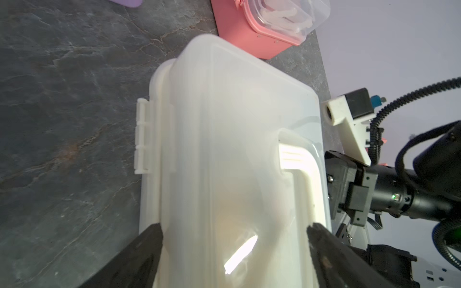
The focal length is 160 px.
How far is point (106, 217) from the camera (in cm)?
14.8
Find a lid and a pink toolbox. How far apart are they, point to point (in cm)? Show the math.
Lid: pixel (284, 20), depth ≈ 23.4 cm
Pink toolbox: pixel (263, 26), depth ≈ 22.1 cm
Gap in the image plane ≈ 3.7 cm
Depth gap = 23.4 - 22.1 = 1.3 cm
Total distance = √(gap in the image plane² + depth gap²) = √(3.7² + 1.3²) = 3.9 cm
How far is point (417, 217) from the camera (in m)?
0.189
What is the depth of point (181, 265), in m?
0.076
